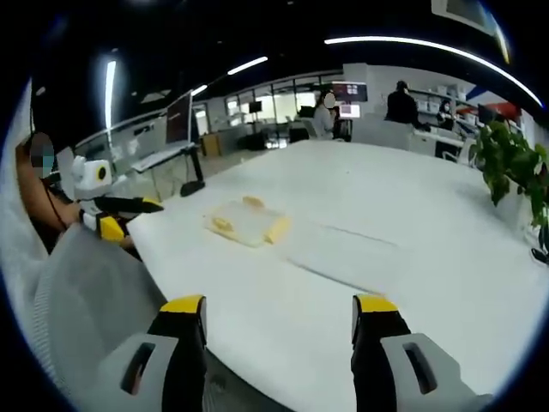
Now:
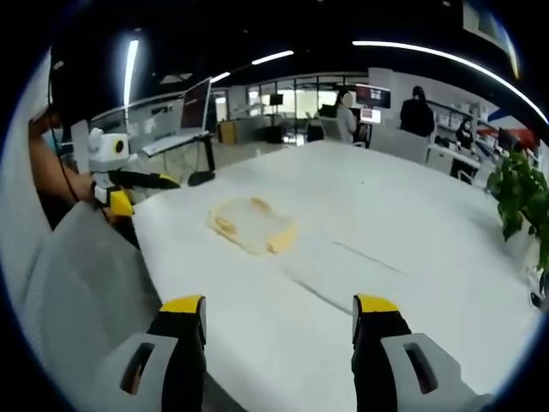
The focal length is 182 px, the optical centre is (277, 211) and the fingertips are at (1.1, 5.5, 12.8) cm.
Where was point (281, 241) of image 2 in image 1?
[277, 232]
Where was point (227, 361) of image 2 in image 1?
[229, 358]
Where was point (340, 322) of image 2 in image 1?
[342, 295]
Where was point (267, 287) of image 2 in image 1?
[268, 274]
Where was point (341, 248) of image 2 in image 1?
[335, 231]
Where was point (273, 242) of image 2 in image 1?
[269, 234]
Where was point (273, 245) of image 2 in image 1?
[270, 237]
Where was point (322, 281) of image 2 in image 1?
[320, 261]
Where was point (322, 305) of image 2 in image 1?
[323, 281]
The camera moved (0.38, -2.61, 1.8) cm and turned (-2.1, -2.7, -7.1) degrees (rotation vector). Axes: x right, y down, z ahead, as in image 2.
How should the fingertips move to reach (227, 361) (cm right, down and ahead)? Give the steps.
In image 1: (229, 358)
Lens distortion: too large to triangulate
Depth by eye ≈ 14.6 cm
Right of the camera ≈ -5.5 cm
Down from the camera ≈ 16.7 cm
From the fingertips = (right, down, depth) - fingertips = (-5.5, 16.7, 14.6) - (1.1, 5.5, 12.8) = (-6.6, 11.2, 1.8) cm
Between the fingers? no
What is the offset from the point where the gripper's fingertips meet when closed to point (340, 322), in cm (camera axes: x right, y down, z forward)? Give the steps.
In image 1: (342, 295)
Lens distortion: too large to triangulate
Depth by eye ≈ 18.5 cm
Right of the camera ≈ 7.9 cm
Down from the camera ≈ 13.6 cm
From the fingertips = (right, down, depth) - fingertips = (7.9, 13.6, 18.5) - (1.1, 5.5, 12.8) = (6.8, 8.1, 5.7) cm
Between the fingers? no
